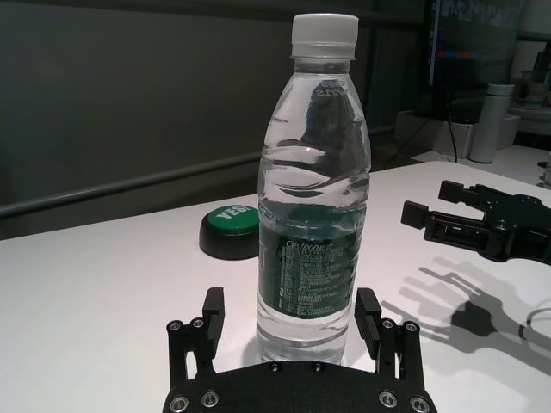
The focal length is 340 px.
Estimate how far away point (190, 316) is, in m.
0.30
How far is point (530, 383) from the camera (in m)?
0.25
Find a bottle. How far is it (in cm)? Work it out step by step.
Pixel: (312, 215)
Endpoints: (257, 187), (368, 189)
Span in pixels = sqrt((368 - 257)^2 + (189 - 187)^2) = 111 px
Actual span: about 6.2 cm
Depth = focal length * actual span / span in pixels = 340 * 6.2 / 111 = 19.0 cm
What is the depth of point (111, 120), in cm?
81.4
